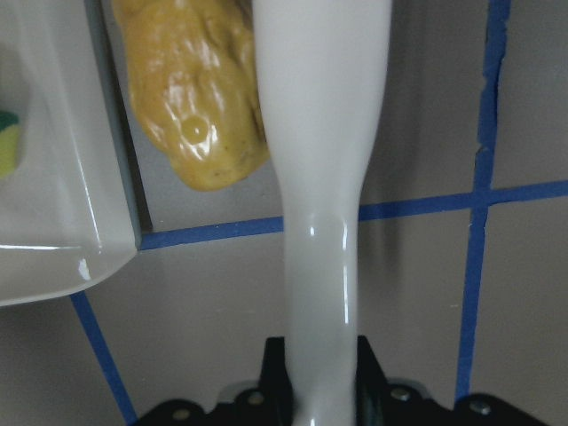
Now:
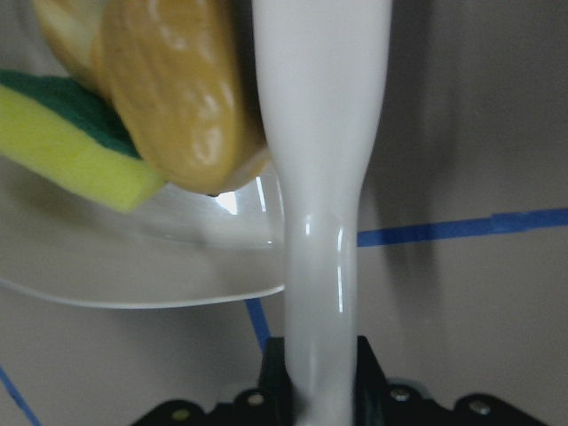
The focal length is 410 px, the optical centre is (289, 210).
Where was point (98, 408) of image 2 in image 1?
out of view
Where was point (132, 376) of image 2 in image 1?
out of view
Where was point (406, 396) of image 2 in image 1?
on the gripper
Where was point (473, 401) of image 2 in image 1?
on the gripper
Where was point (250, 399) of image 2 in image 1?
on the gripper
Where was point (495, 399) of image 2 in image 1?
on the gripper
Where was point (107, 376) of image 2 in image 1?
out of view
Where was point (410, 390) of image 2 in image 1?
on the gripper
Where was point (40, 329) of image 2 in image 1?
out of view
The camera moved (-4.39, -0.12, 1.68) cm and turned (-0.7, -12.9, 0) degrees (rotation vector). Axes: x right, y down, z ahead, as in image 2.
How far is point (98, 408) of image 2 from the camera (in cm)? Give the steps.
Same point in image 1: out of view, so can't triangulate
Depth ≈ 32.7 cm
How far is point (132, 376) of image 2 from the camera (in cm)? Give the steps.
Same point in image 1: out of view, so can't triangulate
Depth ≈ 30.2 cm
